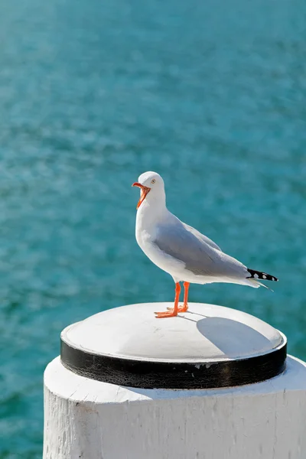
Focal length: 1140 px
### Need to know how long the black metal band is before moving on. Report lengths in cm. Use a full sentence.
At its longest, the black metal band measures roughly 38 centimeters.

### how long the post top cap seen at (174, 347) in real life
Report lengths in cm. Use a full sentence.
The object referred to as the post top cap seen at (174, 347) is roughly 40 centimeters long.

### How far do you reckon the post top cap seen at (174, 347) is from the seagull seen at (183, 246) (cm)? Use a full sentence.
A straight line from the post top cap seen at (174, 347) to the seagull seen at (183, 246) would be 42 centimeters long.

